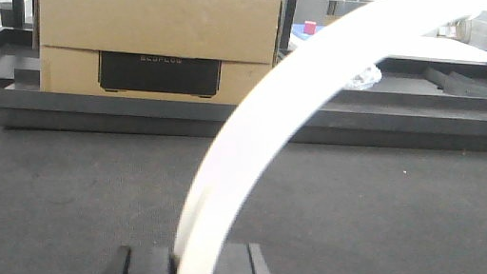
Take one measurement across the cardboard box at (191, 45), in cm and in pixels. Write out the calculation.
True size ~ 45.0 cm
Opposite edges: (40, 32), (274, 53)
Apparent size = sqrt((274 - 40)**2 + (53 - 32)**2) = 235 px
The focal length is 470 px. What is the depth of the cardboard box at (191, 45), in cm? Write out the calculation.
Depth = focal length * true size / apparent size = 470 * 45.0 / 235 = 90.0 cm
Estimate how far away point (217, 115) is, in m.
0.932
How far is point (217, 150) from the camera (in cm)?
9.3
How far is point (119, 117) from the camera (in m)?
0.924
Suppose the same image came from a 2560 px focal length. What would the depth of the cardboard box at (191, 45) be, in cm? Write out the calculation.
Depth = focal length * true size / apparent size = 2560 * 45.0 / 235 = 490.2 cm
